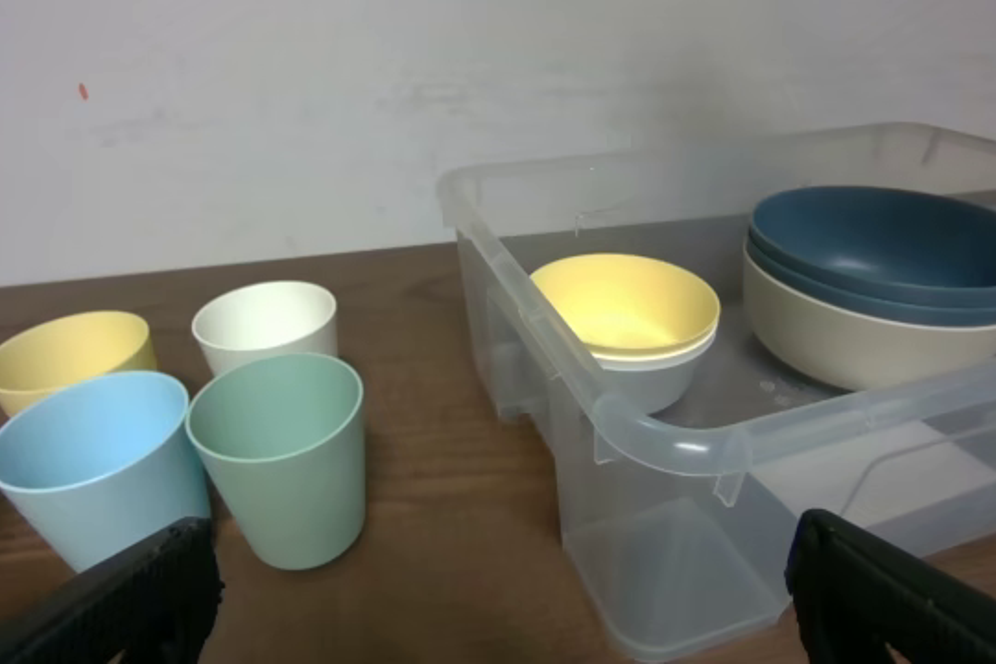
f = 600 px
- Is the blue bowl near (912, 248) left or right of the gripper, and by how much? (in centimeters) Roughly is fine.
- 30 centimetres right
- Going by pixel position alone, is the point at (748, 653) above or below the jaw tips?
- below
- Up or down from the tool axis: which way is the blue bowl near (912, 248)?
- down
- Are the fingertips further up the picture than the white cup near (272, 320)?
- no
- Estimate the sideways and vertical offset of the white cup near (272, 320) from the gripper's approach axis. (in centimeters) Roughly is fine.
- 13 centimetres left, then 8 centimetres down
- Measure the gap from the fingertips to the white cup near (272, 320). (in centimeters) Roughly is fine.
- 30 centimetres
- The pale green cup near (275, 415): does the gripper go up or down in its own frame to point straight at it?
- down
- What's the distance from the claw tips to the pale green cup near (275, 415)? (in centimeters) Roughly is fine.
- 24 centimetres
